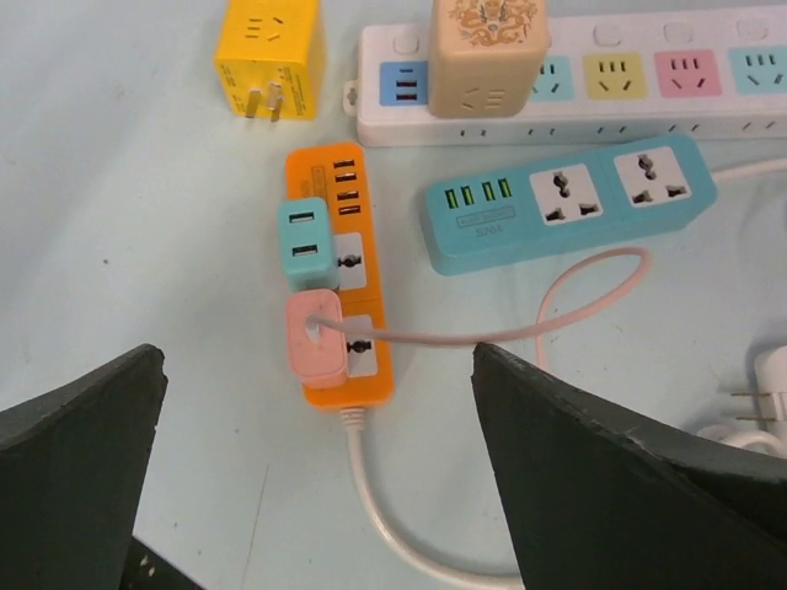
Need to know how long the blue power strip seen at [627, 191] is before moving on. (Unit: meters) No need to be exact.
=> 0.16 m
Which lies at the greater depth: the white power strip seen at [700, 92] or the pink plug seen at [316, 344]?
=> The white power strip
From this photo, how wide is the blue power strip seen at [627, 191], in meters? No need to be exact.
=> 0.06 m
